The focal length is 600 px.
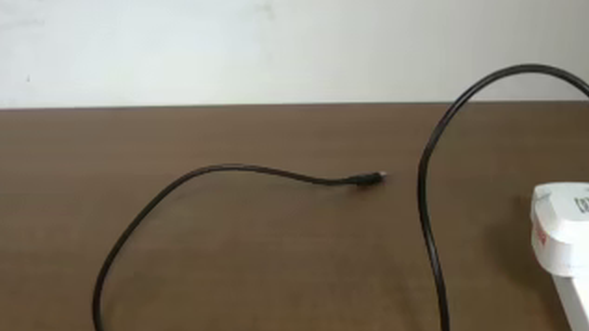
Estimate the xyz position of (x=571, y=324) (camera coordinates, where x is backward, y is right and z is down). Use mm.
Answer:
(-326, 154, 89)

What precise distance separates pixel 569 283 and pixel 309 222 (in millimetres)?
184

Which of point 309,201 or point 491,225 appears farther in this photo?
point 309,201

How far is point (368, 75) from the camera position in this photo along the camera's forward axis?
0.617 metres

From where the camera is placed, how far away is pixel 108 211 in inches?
18.76

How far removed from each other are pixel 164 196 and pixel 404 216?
19.2 cm

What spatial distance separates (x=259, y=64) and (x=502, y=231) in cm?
31.1

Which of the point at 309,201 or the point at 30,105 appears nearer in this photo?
the point at 309,201

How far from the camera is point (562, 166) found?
0.493 metres

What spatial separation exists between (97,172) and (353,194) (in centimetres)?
23.0

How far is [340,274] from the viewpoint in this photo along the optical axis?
39.0 centimetres

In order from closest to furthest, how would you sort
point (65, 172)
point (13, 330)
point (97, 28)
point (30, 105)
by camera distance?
1. point (13, 330)
2. point (65, 172)
3. point (97, 28)
4. point (30, 105)

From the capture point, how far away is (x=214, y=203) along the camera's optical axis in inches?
18.79

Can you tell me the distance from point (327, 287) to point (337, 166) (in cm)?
15.7

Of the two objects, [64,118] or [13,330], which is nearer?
[13,330]

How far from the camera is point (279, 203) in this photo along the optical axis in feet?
1.545

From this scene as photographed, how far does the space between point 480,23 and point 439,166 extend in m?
0.165

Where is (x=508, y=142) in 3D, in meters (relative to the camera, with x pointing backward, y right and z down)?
(-0.535, 0.191, -0.020)

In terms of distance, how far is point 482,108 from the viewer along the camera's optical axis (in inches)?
23.68

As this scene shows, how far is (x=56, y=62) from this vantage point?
2.116ft

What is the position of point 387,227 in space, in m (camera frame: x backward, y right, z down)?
(-0.434, 0.068, 0.045)

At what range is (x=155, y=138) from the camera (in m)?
0.588

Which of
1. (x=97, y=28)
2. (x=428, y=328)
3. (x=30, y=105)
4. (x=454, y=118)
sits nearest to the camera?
(x=428, y=328)
